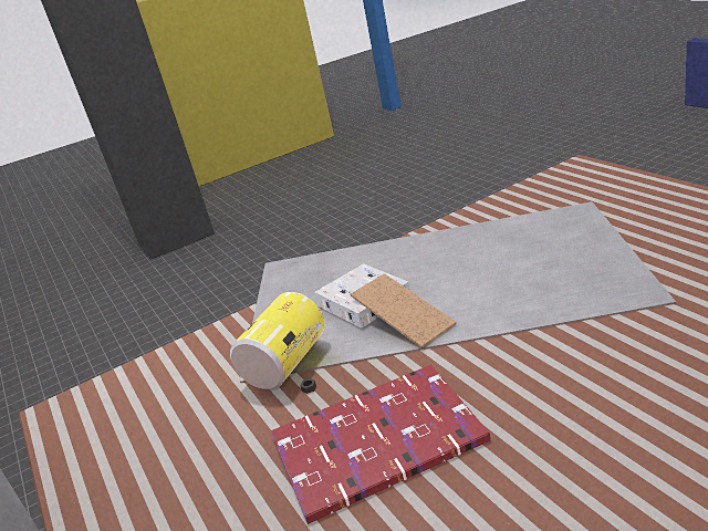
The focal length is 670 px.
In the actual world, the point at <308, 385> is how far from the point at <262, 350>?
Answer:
7.6 centimeters
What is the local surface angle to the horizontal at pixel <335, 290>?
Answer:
0 degrees
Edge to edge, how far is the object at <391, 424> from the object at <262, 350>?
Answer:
6.3 centimeters
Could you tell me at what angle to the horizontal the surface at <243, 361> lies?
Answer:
90 degrees
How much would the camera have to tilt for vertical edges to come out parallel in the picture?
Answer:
28 degrees
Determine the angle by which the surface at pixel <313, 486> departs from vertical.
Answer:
90 degrees
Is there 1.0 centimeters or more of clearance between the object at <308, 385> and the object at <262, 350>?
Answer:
Yes
